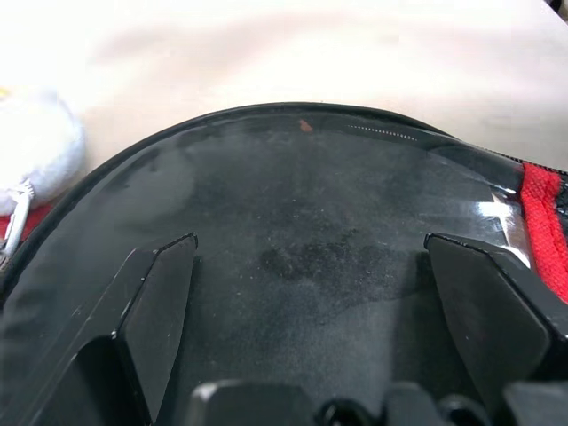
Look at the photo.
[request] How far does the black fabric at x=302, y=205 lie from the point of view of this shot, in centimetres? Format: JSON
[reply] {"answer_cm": 12.3}
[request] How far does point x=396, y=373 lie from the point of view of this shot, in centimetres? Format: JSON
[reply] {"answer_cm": 8.8}
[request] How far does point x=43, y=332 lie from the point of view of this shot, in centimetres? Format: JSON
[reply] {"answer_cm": 9.6}
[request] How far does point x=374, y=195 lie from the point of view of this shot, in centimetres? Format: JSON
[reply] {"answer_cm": 12.4}
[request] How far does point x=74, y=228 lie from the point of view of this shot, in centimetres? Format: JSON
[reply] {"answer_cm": 11.8}
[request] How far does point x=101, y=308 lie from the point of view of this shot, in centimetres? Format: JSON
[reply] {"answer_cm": 6.1}
